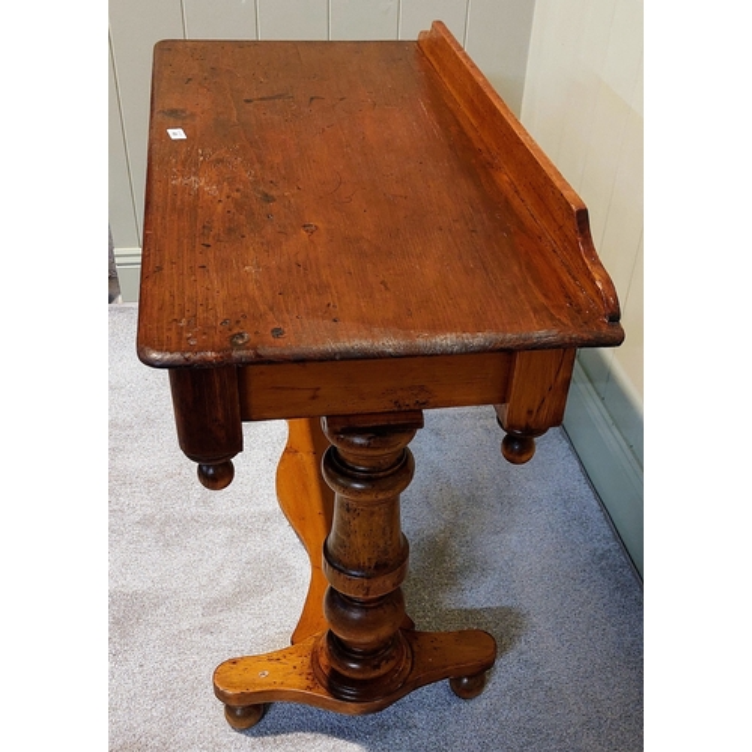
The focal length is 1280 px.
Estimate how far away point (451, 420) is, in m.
2.586
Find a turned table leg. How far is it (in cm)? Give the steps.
Location: (361, 596)
Edges: (337, 710), (397, 415)
Apparent size = √((397 - 337)² + (710 - 415)²) = 301 px
Physical size ≈ 44.2 cm
Depth = focal length · physical size / apparent size = 1280 · 44.2 / 301 = 188.0 cm
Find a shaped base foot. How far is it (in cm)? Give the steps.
Location: (313, 691)
Edges: (214, 691), (494, 658)
Apparent size = √((494 - 214)² + (691 - 658)²) = 282 px
Physical size ≈ 42.9 cm
Depth = focal length · physical size / apparent size = 1280 · 42.9 / 282 = 194.7 cm
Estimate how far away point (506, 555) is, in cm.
226.9
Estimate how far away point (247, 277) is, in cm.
155.1
